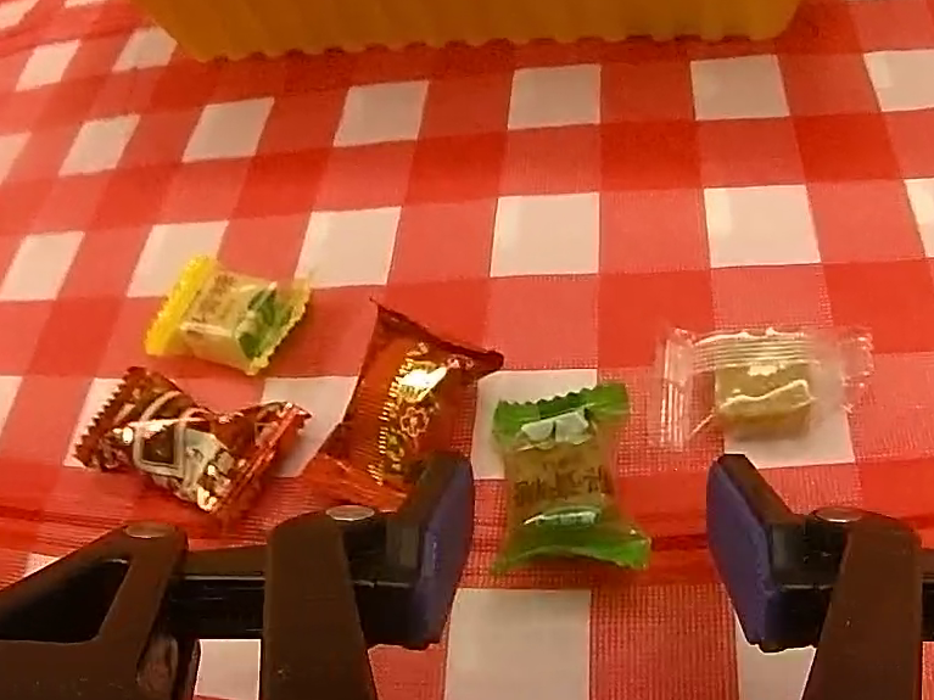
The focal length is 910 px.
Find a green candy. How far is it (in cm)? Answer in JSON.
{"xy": [566, 487], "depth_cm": 16.6}
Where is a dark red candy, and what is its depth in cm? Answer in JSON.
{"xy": [408, 420], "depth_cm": 18.3}
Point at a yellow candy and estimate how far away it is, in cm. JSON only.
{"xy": [231, 313], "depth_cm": 21.4}
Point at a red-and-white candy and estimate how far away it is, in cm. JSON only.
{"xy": [189, 457], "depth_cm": 18.6}
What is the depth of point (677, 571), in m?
0.171
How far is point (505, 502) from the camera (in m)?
0.182
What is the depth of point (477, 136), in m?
0.264
